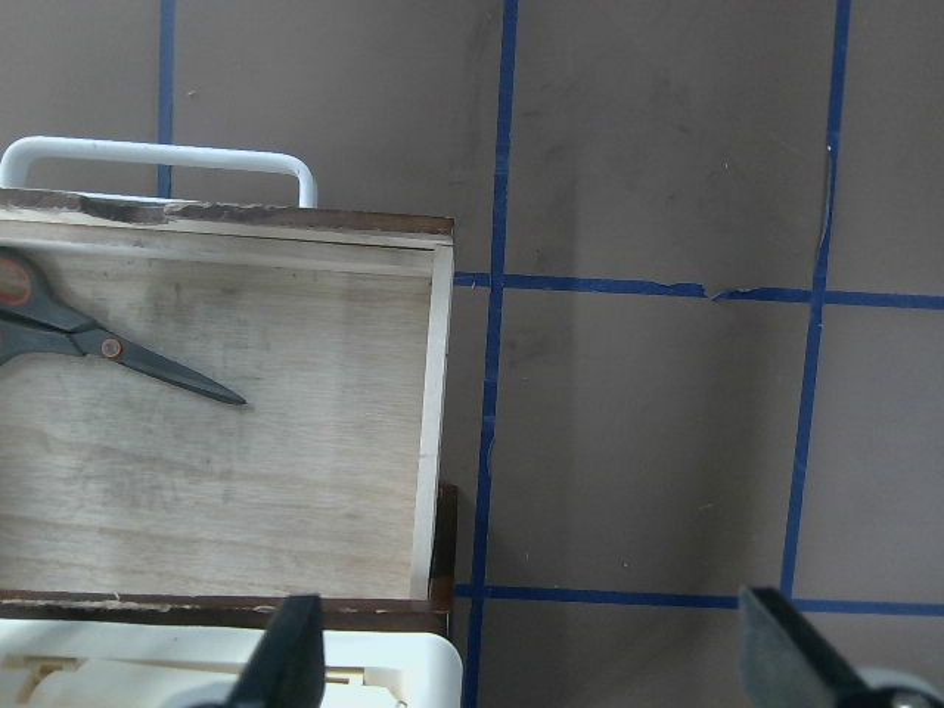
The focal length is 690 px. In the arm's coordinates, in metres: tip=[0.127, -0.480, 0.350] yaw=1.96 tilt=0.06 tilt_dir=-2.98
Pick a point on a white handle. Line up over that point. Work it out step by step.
White handle: at (34, 148)
Spot straight below the gripper: (489, 414)
Gap right in the picture ≈ -0.239 m
Gap up in the picture ≈ 0.164 m
Picture right, in the arm's axes = (cos(yaw), sin(yaw)) = (cos(1.96), sin(1.96)) = (-0.379, 0.925)
Picture up, in the arm's axes = (-sin(yaw), cos(yaw)) = (-0.925, -0.379)
Move = gap right × picture right + gap up × picture up = -0.239 × (-0.379, 0.925) + 0.164 × (-0.925, -0.379) = (-0.061, -0.283) m
New position = tip + move = (0.127, -0.480) + (-0.061, -0.283) = (0.066, -0.763) m
Length of the move = √((-0.061)² + (-0.283)²) = 0.289 m
Lined up before moving (within 0.02 m)? 0.289 ≥ 0.02, so no
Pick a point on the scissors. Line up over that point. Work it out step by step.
Scissors: at (37, 323)
Spot straight below the gripper: (489, 414)
Gap right in the picture ≈ -0.257 m
Gap up in the picture ≈ 0.073 m
Picture right, in the arm's axes = (cos(yaw), sin(yaw)) = (cos(1.96), sin(1.96)) = (-0.379, 0.925)
Picture up, in the arm's axes = (-sin(yaw), cos(yaw)) = (-0.925, -0.379)
Move = gap right × picture right + gap up × picture up = -0.257 × (-0.379, 0.925) + 0.073 × (-0.925, -0.379) = (0.030, -0.265) m
New position = tip + move = (0.127, -0.480) + (0.030, -0.265) = (0.157, -0.745) m
Length of the move = √(0.030² + (-0.265)²) = 0.267 m
Lined up before moving (within 0.02 m)? 0.267 ≥ 0.02, so no
